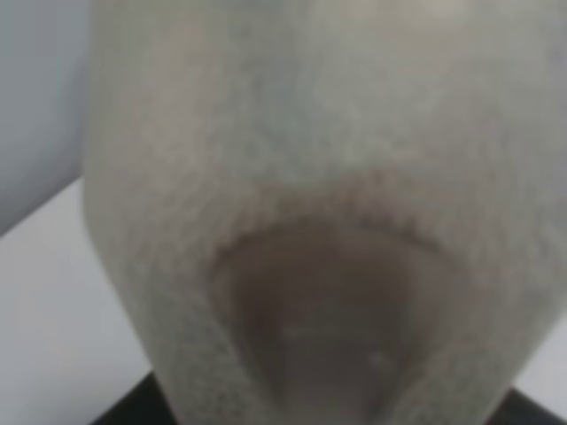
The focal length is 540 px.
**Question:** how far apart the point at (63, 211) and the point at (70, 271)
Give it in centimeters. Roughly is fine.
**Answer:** 5 cm

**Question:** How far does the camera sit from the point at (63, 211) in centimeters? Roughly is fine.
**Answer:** 33 cm

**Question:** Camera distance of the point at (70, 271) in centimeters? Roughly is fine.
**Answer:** 30 cm

